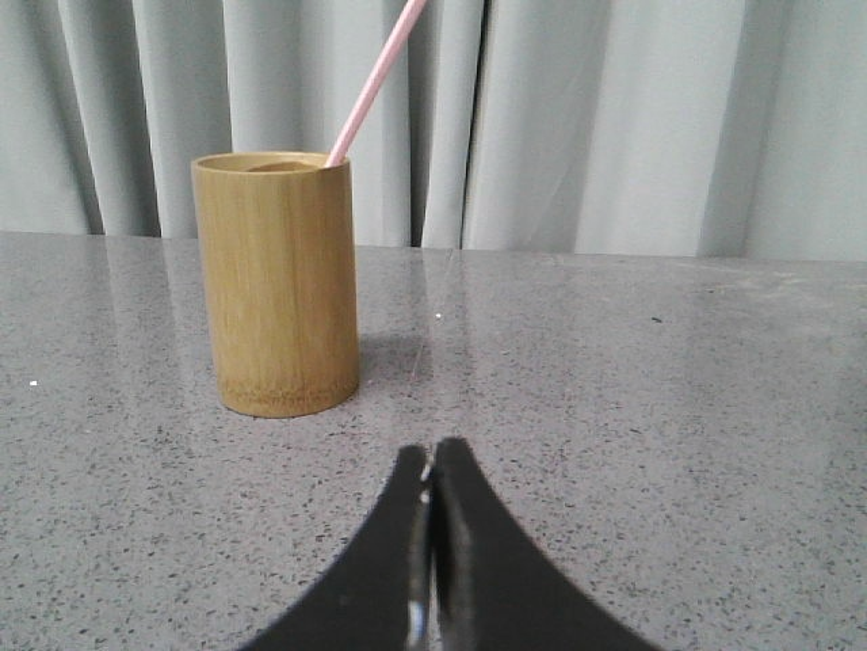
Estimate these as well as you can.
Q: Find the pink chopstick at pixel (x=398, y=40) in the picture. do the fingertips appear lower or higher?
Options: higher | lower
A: lower
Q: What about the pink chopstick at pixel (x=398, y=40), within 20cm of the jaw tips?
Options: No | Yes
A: No
